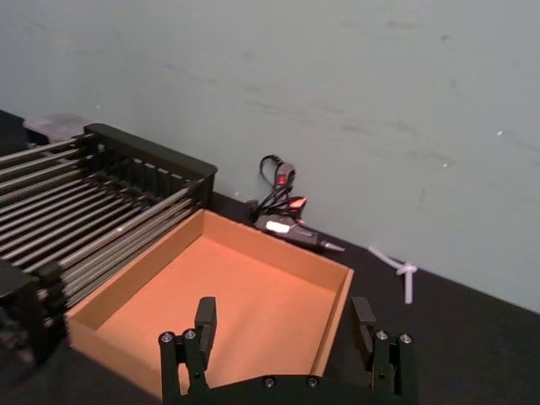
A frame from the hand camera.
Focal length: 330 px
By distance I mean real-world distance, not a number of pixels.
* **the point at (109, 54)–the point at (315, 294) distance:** 19.3 inches.
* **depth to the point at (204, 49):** 18.0 inches.
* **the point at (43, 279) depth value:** 9.5 inches.
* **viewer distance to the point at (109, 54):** 20.9 inches.
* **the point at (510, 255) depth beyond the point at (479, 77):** 2.4 inches.
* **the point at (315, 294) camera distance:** 15.1 inches.
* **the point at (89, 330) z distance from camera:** 10.1 inches.
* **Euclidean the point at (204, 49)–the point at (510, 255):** 18.9 inches.
